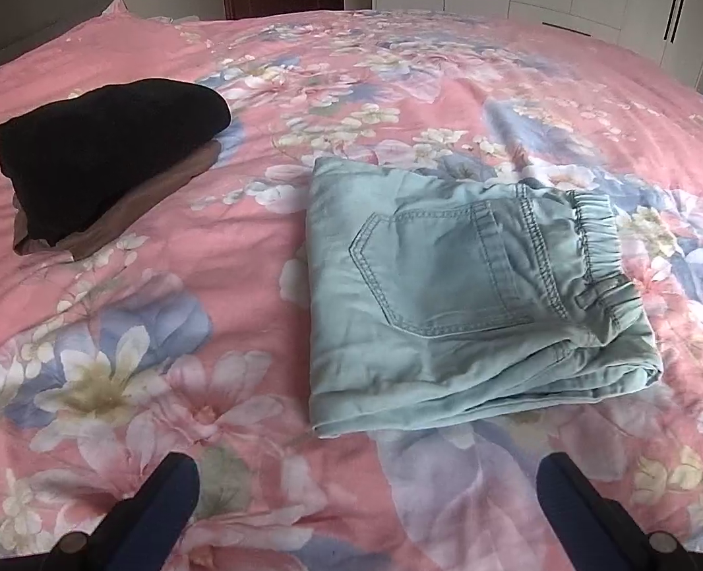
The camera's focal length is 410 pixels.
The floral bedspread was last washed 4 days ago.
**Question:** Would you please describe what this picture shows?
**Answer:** Folded clothes, one light blue-green and others black and brown, rest on a pink floral bedspread, with the two dark tips of a gripper at the bottom edge.

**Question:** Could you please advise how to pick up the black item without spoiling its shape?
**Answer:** Support it from underneath, keeping it folded.

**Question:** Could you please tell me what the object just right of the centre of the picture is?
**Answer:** It is a folded light blue-green garment with a pocket and an elastic waistband, most likely a pair of pants.

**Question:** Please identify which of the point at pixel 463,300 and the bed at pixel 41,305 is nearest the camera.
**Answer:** The point at pixel 463,300

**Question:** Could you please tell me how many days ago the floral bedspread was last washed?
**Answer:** 4 days ago.

